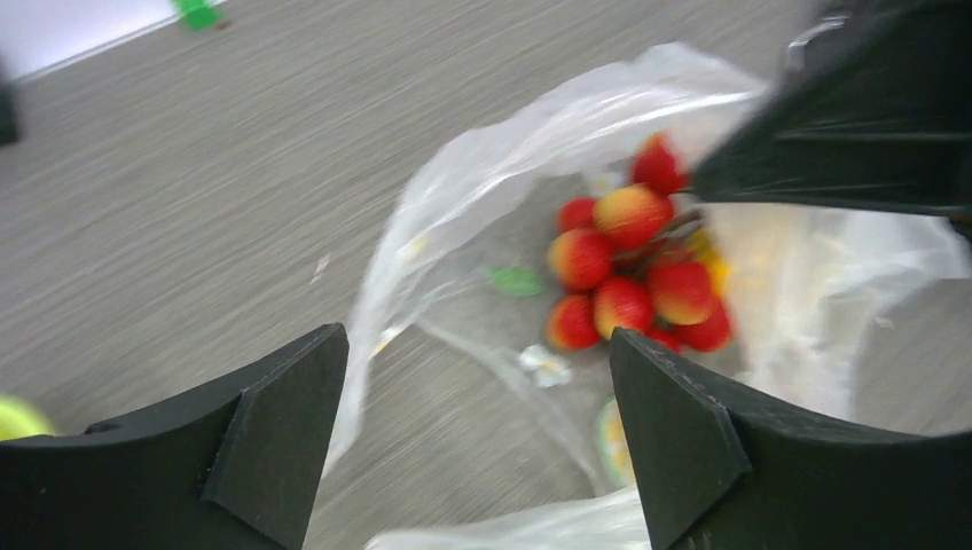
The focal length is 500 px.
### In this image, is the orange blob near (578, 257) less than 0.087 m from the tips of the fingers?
Nope.

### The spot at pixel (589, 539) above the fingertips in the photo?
Nope.

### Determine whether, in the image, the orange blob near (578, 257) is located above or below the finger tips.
Above.

